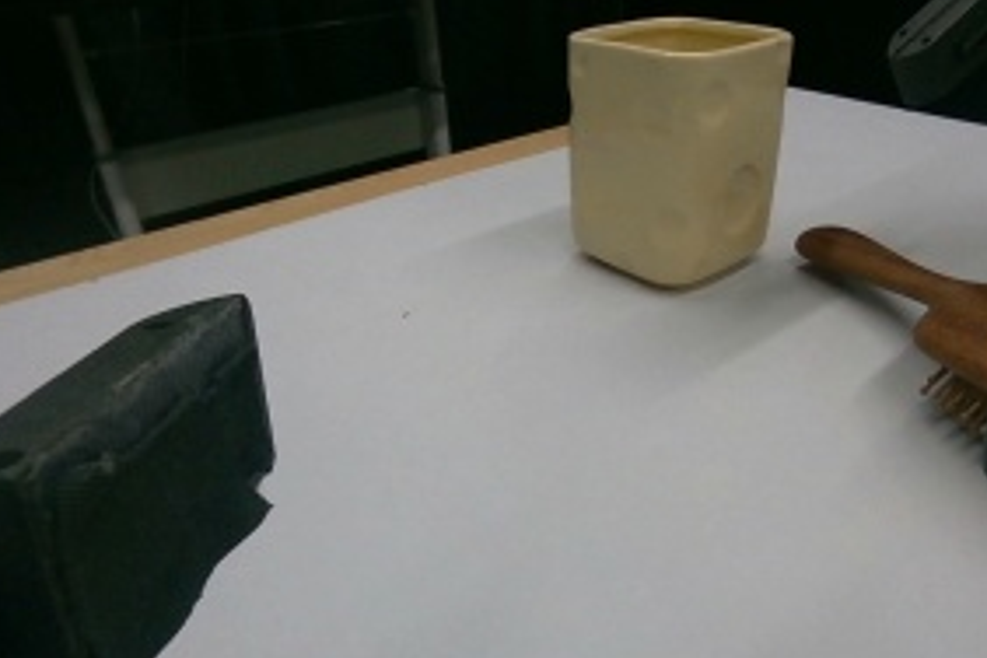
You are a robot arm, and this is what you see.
need width of the cup
Answer: 9.7 cm
depth of the cup
Answer: 32.0 cm
